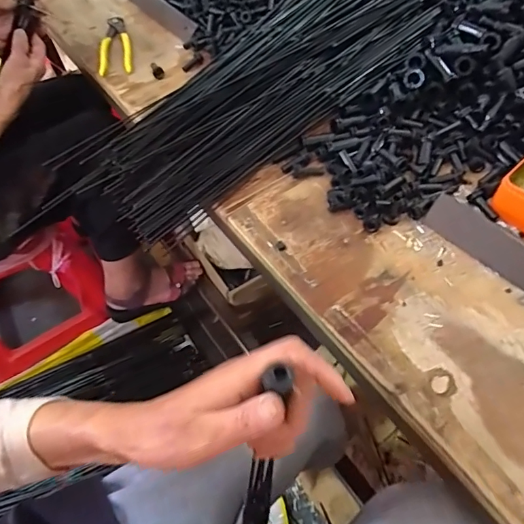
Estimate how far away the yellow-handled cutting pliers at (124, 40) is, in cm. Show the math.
Opposite edges: (107, 20), (107, 73)
Physical span across the view ≈ 9.1 cm
Span in pixels = 73 - 20 = 53 px
Focal length ≈ 440 px
Distance = focal length · physical span / span in pixels = 440 · 9.1 / 53 = 75.5 cm
